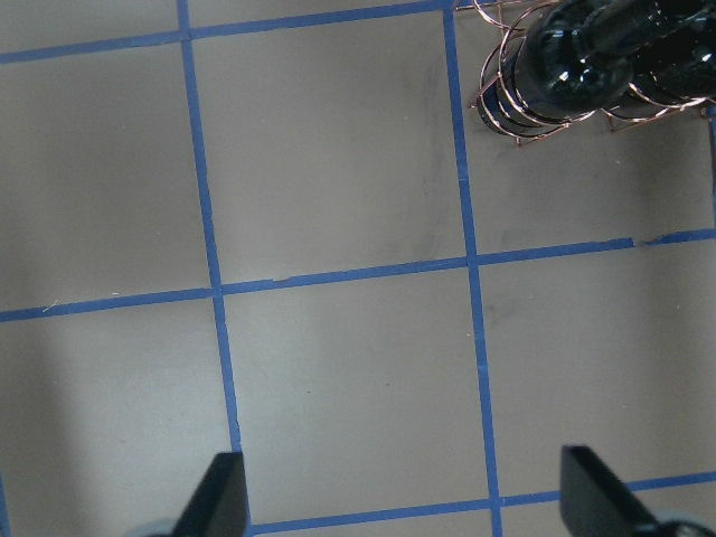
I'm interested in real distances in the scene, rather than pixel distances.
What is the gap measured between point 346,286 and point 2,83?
0.371m

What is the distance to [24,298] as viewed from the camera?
19.30 inches

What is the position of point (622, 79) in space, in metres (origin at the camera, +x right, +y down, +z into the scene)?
(0.159, -0.114, 0.317)

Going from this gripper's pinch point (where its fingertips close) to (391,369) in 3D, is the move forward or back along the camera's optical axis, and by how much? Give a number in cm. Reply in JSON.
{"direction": "forward", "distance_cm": 33.6}

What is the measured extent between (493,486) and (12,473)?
1.545 ft

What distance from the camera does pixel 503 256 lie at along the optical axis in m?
0.489

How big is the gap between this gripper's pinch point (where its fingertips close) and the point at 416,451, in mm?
365

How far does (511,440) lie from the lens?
50.1 centimetres

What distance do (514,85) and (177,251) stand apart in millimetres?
329

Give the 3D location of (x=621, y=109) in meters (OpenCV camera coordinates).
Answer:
(0.236, -0.143, 0.473)

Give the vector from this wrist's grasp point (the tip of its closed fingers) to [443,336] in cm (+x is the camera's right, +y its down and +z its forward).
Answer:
(6.5, 0.8, 33.4)

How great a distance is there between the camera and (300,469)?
50.2 cm

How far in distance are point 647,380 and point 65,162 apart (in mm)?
590

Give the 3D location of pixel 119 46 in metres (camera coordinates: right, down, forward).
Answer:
(-0.226, -0.201, 0.474)

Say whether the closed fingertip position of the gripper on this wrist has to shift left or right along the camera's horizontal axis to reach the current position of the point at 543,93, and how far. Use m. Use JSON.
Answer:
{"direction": "right", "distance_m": 0.111}

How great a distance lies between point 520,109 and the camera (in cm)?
40.0

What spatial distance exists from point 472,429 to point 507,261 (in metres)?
0.166

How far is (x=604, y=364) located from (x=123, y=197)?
0.483 m

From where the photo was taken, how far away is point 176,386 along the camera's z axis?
496 millimetres

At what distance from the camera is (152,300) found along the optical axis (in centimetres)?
49.1

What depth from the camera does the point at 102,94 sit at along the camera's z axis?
0.477 metres

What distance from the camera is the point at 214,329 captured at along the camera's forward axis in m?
0.493
